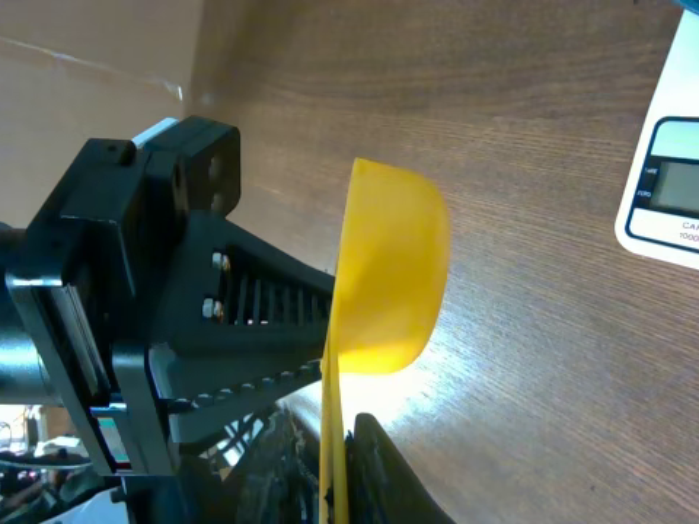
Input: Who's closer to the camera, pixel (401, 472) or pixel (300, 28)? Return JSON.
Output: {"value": "pixel (401, 472)"}
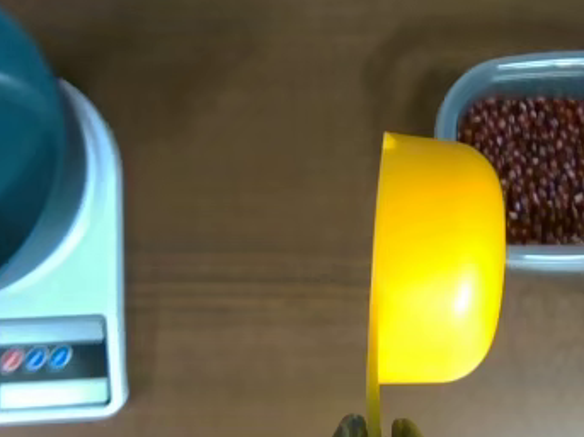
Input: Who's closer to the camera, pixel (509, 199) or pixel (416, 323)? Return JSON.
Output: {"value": "pixel (416, 323)"}
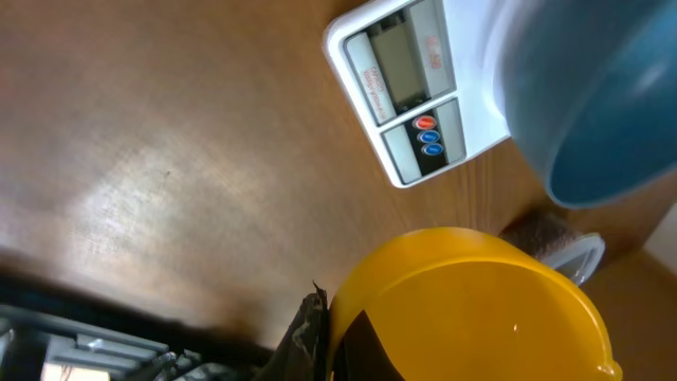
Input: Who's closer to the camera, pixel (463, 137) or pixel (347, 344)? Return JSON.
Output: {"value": "pixel (347, 344)"}
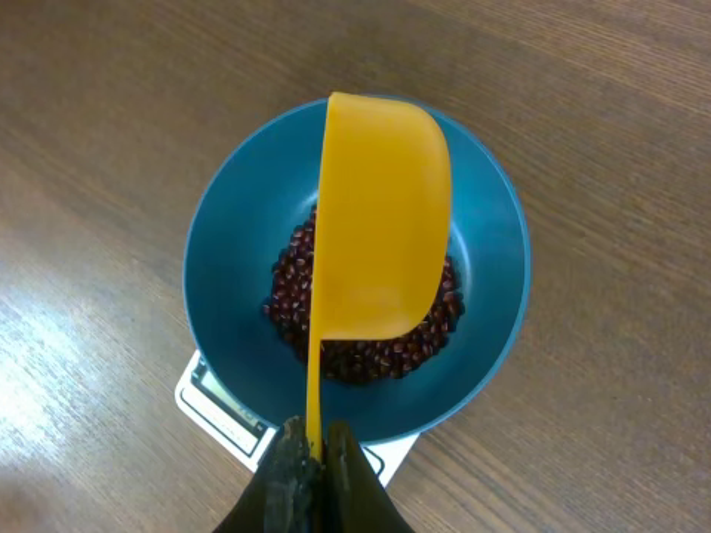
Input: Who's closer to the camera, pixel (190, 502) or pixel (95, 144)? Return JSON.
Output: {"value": "pixel (190, 502)"}
